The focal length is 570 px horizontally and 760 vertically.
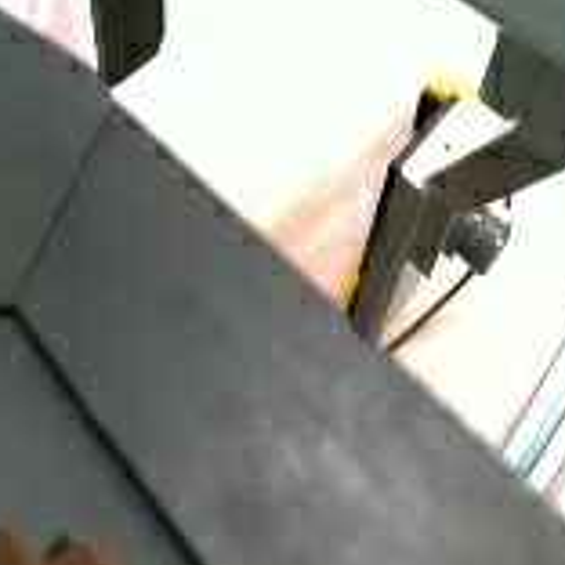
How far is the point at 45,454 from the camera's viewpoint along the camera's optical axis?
0.368m

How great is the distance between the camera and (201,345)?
1.522ft

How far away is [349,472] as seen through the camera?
0.425 m

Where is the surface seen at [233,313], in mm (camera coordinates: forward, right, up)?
(485, -43, -20)

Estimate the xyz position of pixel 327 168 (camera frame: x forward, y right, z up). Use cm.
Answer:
(57.9, 4.4, 8.6)

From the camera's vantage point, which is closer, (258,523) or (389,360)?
(258,523)

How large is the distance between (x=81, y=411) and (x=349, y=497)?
0.687 ft

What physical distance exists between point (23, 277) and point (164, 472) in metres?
0.189

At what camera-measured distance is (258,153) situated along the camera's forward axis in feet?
1.982

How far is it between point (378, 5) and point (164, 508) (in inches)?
16.04

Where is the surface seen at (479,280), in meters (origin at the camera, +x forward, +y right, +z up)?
(0.551, 0.179, 0.001)

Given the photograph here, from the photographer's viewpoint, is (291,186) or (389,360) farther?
(291,186)

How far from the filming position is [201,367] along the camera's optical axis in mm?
454

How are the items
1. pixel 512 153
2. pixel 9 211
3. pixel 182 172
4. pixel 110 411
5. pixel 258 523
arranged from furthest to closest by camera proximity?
pixel 182 172 → pixel 9 211 → pixel 110 411 → pixel 258 523 → pixel 512 153

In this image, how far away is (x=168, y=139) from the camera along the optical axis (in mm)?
644

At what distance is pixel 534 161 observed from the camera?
94mm

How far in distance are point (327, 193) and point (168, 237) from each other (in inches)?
6.46

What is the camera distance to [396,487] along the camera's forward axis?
42.5 centimetres

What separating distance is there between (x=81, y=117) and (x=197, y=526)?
33.8 centimetres

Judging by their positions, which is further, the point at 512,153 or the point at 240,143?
the point at 240,143

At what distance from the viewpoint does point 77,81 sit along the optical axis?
1.836 feet

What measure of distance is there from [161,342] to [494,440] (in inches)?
11.90

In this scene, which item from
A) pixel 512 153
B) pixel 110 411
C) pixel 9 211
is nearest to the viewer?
pixel 512 153
